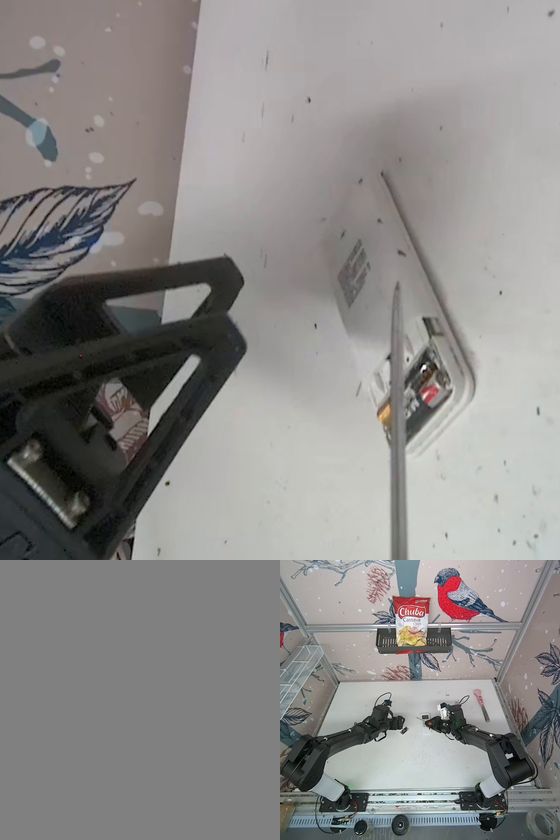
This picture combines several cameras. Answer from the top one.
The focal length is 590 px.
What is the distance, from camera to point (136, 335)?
198 mm

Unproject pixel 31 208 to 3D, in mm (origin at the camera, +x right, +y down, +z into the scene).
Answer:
(-257, -70, 710)

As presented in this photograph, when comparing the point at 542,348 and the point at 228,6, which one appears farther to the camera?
the point at 228,6

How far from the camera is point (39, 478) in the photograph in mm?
192

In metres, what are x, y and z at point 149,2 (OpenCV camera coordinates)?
(-0.139, -0.297, 0.736)

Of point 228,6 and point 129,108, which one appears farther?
point 129,108

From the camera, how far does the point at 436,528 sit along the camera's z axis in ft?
0.753

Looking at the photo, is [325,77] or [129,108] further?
[129,108]

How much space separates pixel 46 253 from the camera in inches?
28.28

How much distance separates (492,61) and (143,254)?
57.8 cm

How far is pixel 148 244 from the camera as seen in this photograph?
75.5 centimetres

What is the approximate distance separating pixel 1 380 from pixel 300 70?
29.5 centimetres

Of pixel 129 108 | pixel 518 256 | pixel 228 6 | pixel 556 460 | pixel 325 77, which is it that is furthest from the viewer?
pixel 129 108

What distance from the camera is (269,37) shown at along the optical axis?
0.477 m

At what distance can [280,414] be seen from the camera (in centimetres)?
38.1

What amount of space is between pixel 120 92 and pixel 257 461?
48.0 cm

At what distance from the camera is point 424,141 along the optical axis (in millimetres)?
271

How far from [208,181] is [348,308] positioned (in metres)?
0.336

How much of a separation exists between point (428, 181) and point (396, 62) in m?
0.074

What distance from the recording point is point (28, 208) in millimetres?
709

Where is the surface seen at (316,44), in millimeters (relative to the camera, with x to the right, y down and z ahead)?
(28, -144, 397)

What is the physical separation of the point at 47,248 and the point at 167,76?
23.0 centimetres

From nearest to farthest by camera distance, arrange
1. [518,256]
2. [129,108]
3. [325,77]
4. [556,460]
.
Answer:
[556,460], [518,256], [325,77], [129,108]
